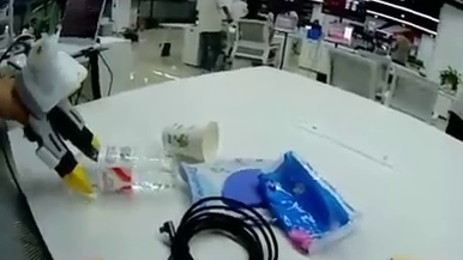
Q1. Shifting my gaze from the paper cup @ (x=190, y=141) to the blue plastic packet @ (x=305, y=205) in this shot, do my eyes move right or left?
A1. right

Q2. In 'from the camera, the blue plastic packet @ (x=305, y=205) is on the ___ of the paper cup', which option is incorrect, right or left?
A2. left

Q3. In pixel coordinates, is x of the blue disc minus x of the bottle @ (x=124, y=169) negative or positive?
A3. positive

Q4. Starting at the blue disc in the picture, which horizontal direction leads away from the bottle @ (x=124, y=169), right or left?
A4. right

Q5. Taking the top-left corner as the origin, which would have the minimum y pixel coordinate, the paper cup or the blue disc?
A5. the paper cup

